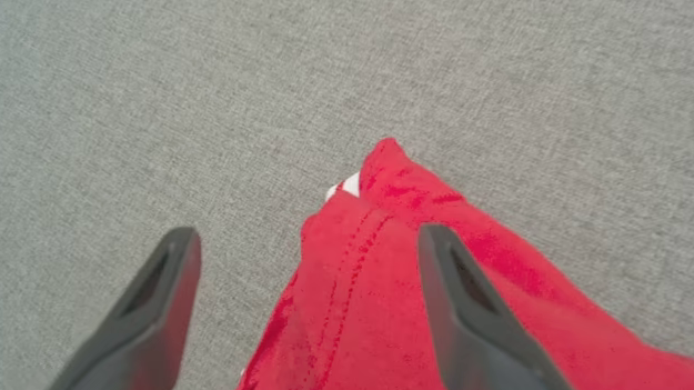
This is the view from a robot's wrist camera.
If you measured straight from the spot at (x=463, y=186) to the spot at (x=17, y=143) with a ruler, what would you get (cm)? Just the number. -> 22.0
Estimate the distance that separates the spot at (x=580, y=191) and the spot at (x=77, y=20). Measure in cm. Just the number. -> 25.3
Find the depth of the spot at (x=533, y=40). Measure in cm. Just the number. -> 20.0
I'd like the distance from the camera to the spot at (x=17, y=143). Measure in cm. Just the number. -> 26.1
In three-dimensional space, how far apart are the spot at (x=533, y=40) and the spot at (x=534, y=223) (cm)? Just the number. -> 6.7
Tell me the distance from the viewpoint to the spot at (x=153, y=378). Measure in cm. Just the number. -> 7.9
